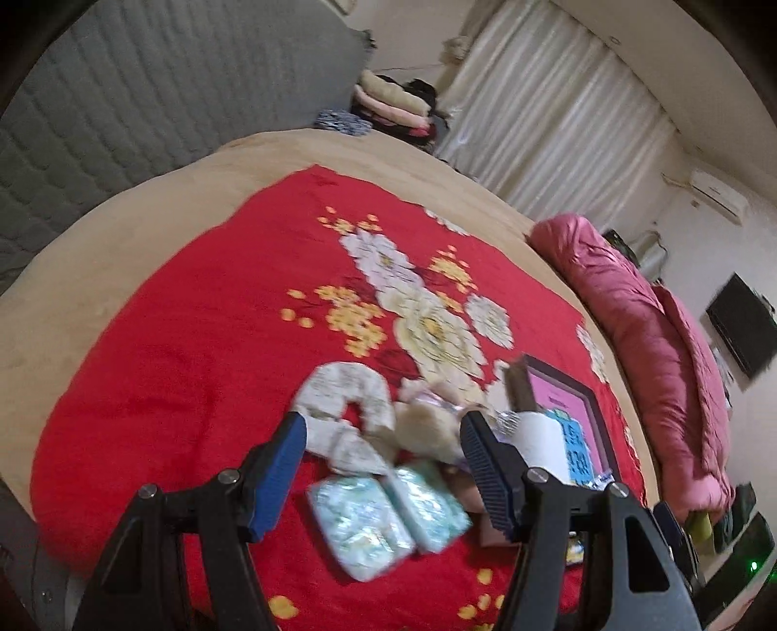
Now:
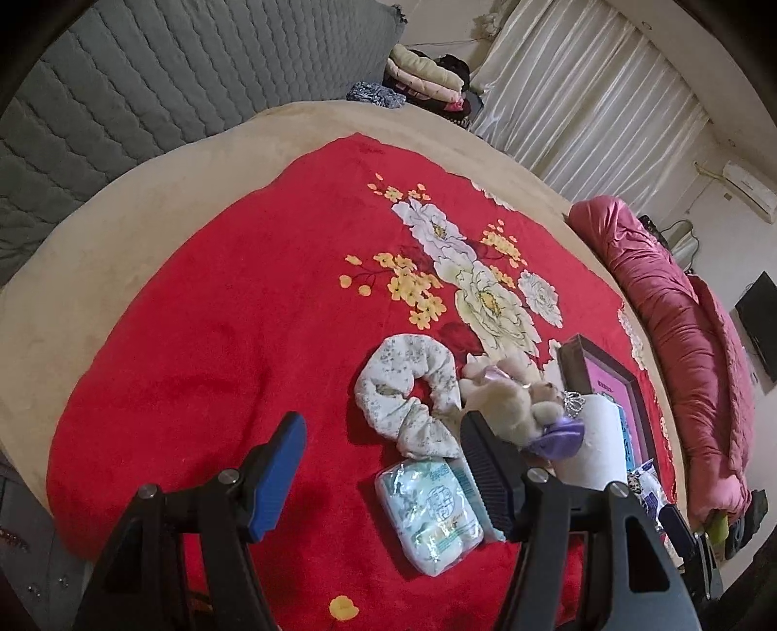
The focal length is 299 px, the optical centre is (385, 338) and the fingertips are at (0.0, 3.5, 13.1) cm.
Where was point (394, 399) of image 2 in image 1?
[325, 421]
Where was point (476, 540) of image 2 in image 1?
[407, 551]
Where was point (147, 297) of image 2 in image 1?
[115, 326]
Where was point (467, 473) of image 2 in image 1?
[397, 488]
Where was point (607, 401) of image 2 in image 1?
[550, 417]
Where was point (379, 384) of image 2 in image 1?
[311, 408]
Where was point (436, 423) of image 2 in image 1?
[363, 443]
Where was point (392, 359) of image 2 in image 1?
[324, 386]
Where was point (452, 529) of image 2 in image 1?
[382, 540]
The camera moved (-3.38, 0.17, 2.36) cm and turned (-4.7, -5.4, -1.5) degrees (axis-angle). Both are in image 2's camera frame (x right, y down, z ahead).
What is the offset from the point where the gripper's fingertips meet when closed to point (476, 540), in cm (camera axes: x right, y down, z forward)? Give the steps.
Match in image 1: (407, 551)
Lens distortion: too large to triangulate
Estimated depth ≈ 16.3 cm
Right of the camera ≈ 6.2 cm
Down from the camera ≈ 13.8 cm
Offset = (right, down, depth) − fingertips = (6.2, 13.8, 16.3) − (0.0, 3.5, 13.1) = (6.2, 10.3, 3.2) cm
Between the fingers? no
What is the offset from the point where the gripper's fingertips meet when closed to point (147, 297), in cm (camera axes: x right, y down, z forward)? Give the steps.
Match in image 1: (115, 326)
Lens distortion: too large to triangulate
Estimated depth ≈ 17.2 cm
Right of the camera ≈ -18.1 cm
Down from the camera ≈ -3.1 cm
Offset = (right, down, depth) − fingertips = (-18.1, -3.1, 17.2) − (0.0, 3.5, 13.1) = (-18.1, -6.6, 4.1) cm
Between the fingers? no
